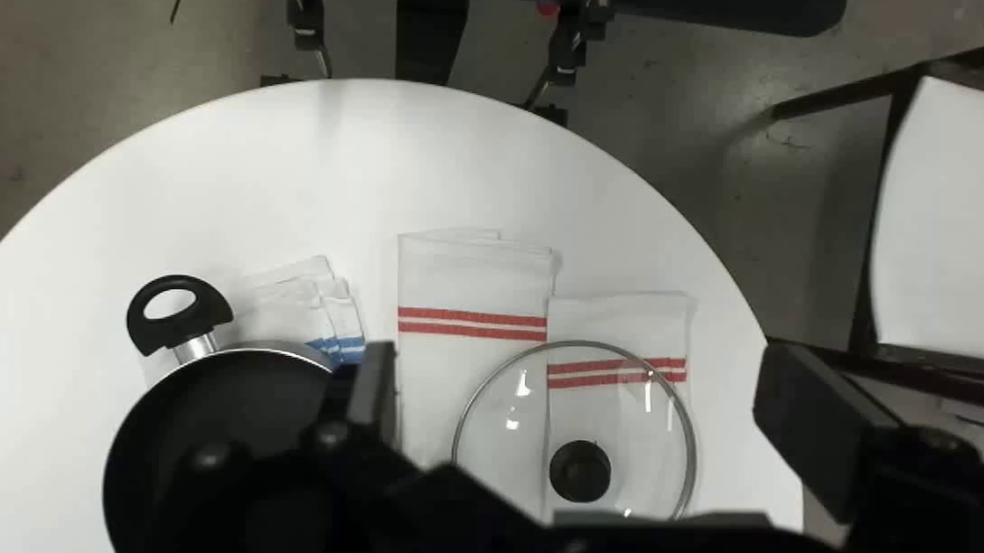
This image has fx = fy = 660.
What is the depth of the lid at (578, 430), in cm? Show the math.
Actual size ≈ 24.3 cm
Endpoints: (456, 435), (692, 427)
Apparent size = √((692 − 456)² + (435 − 427)²) = 236 px
Distance from the camera = focal length × actual size ÷ apparent size = 660 × 24.3 ÷ 236 = 68.0 cm
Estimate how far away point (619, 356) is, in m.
0.672
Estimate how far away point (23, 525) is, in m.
0.647
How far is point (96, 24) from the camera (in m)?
1.400
